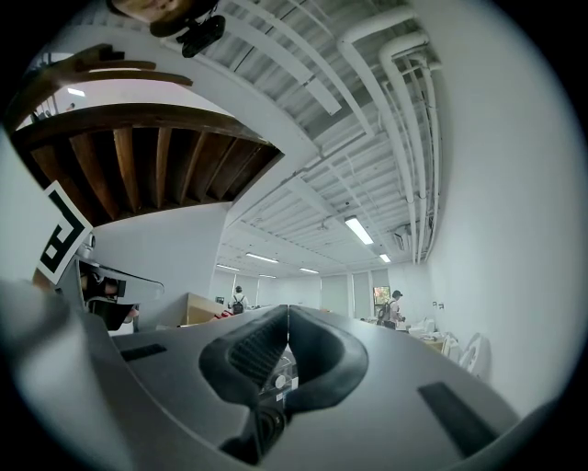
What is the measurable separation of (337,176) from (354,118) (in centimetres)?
59.4

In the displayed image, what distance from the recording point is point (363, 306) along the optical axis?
177.99 inches

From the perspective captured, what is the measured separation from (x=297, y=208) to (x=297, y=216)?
252 millimetres

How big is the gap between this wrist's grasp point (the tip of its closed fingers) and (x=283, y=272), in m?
5.963

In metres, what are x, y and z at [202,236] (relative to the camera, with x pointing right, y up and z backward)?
(-1.174, 0.019, -1.661)

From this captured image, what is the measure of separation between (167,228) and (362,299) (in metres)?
5.853

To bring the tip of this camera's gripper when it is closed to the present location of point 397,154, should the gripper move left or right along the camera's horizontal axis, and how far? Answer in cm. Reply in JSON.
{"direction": "right", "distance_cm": 90.6}

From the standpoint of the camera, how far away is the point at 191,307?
1163mm

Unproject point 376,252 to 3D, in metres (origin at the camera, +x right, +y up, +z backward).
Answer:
(2.672, -0.446, -3.920)

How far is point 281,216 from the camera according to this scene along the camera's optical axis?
255.9cm

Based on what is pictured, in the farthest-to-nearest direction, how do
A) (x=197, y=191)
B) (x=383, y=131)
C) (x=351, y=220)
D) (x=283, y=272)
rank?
1. (x=283, y=272)
2. (x=351, y=220)
3. (x=197, y=191)
4. (x=383, y=131)

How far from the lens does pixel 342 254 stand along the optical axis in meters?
4.371

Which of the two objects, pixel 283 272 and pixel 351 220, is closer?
pixel 351 220

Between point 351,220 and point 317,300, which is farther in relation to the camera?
point 317,300

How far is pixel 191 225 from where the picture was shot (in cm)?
156.5

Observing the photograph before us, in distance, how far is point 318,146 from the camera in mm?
1076

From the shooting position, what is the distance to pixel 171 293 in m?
1.238

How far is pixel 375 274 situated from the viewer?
476.5 centimetres

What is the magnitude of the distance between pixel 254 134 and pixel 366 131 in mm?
857

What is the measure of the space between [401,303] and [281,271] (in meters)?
4.828

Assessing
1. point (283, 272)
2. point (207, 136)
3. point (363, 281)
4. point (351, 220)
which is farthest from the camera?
point (283, 272)

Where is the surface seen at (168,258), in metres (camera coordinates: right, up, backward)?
(-1.429, -0.242, -1.298)

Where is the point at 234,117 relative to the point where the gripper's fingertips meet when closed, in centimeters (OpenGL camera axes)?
(-42.0, 97.3, -70.3)

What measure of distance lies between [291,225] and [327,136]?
78.51 inches

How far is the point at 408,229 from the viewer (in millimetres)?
2413

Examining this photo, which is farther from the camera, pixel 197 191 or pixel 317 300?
pixel 317 300

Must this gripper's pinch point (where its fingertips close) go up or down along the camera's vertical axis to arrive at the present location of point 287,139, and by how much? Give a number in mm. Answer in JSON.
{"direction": "up", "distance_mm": 873}
